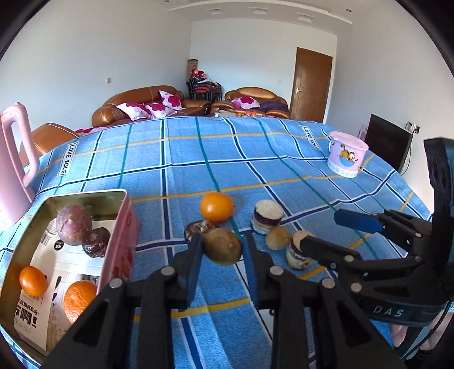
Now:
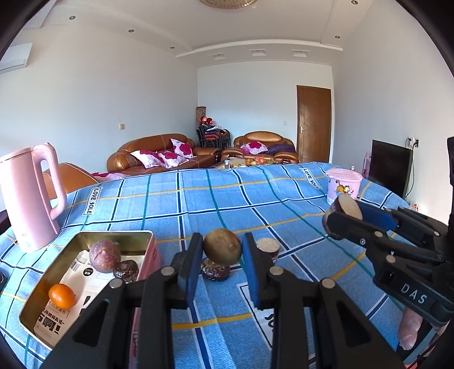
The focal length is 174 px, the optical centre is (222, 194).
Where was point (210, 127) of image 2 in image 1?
[201, 80]
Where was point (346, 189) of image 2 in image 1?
[351, 156]
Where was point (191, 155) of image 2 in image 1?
[179, 107]
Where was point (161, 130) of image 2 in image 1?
[149, 83]
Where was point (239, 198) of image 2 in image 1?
[232, 150]
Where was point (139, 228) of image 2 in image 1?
[115, 185]
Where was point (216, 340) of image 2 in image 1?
[208, 334]
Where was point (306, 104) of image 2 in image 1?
[304, 67]
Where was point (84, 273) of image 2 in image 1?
[55, 247]
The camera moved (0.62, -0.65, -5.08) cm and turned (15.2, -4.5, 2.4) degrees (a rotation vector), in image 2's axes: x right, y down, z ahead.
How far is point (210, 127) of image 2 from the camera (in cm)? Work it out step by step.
In image 1: (201, 80)
Lens distortion: too large to triangulate
Depth by eye ≈ 391.7 cm
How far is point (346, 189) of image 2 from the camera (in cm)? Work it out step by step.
In image 1: (351, 156)
Lens distortion: too large to triangulate
Depth by eye ≈ 33.4 cm
